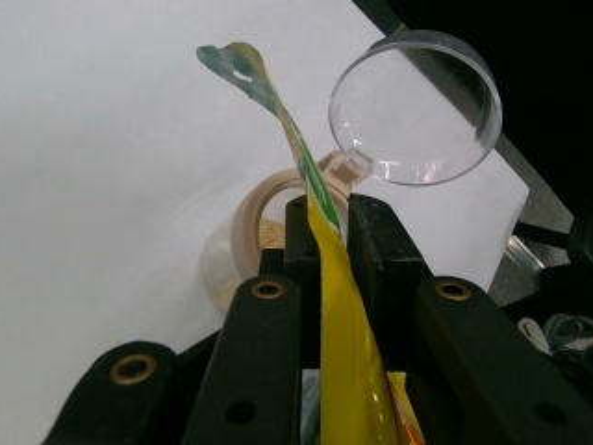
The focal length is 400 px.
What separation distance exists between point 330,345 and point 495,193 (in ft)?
1.359

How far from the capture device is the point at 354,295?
0.086 meters

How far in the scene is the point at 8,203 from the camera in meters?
0.238

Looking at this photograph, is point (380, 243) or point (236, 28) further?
point (236, 28)

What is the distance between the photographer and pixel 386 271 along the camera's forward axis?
0.078 metres

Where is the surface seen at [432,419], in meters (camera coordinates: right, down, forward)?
(0.024, 0.034, 0.069)

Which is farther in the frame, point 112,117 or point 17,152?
point 112,117

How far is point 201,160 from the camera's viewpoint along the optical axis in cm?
29.8

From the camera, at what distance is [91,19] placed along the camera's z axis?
291 mm

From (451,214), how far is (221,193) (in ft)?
0.751

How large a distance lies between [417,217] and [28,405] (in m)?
0.320

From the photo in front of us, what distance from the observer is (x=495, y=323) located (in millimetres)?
65

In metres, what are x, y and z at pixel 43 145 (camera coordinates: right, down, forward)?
(-0.162, -0.049, 0.255)

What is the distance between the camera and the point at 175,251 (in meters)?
0.273

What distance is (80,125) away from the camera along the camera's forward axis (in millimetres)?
268

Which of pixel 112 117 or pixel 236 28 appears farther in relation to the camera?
pixel 236 28

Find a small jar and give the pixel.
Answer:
(260, 238)

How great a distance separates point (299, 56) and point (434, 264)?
0.227m
